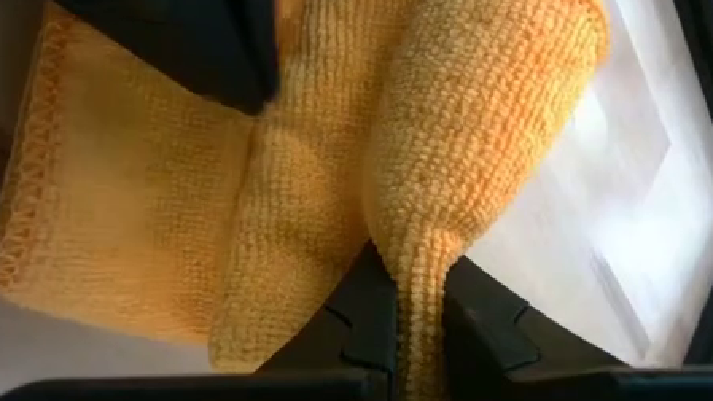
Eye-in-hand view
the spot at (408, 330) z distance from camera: 8 cm
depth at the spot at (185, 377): 4 cm
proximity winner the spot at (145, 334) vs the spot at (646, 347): The spot at (145, 334)
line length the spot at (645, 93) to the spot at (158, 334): 26 cm
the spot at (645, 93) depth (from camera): 27 cm
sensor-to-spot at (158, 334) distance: 12 cm
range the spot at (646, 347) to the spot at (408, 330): 27 cm
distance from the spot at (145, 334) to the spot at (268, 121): 5 cm
